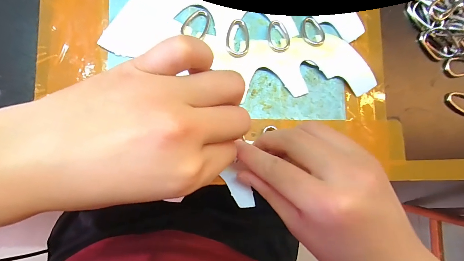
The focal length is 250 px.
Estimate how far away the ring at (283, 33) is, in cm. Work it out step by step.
Edge pixels: (278, 21), (278, 52)
True size: about 2.7 cm
Size in the image = 52 - 21 = 31 px
Depth = focal length * true size / size in the image = 250 * 2.7 / 31 = 21.8 cm
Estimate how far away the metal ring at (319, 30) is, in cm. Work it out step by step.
Edge pixels: (313, 18), (313, 45)
True size: about 2.4 cm
Size in the image = 45 - 18 = 27 px
Depth = focal length * true size / size in the image = 250 * 2.4 / 27 = 22.2 cm
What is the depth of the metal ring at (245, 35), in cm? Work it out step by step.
Edge pixels: (237, 19), (237, 57)
True size: about 3.2 cm
Size in the image = 57 - 19 = 38 px
Depth = focal length * true size / size in the image = 250 * 3.2 / 38 = 21.1 cm
